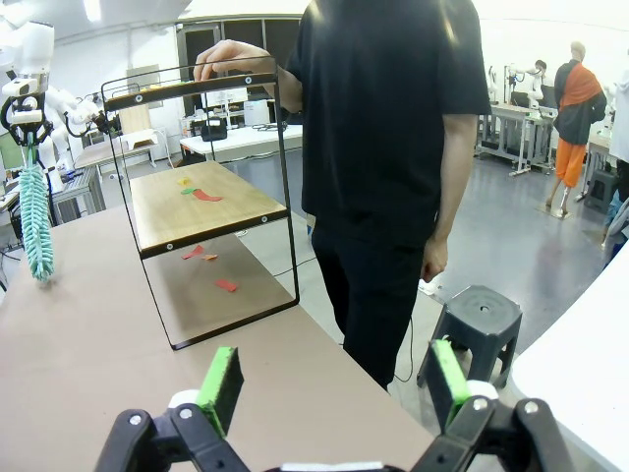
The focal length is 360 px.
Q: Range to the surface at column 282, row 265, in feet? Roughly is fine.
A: 7
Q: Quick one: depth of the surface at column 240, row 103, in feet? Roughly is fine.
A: 17
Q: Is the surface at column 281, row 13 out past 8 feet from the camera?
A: yes
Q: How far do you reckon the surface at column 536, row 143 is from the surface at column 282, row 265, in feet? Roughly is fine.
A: 13
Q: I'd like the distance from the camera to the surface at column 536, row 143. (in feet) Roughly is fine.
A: 13
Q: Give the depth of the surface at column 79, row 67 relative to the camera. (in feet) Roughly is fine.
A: 14
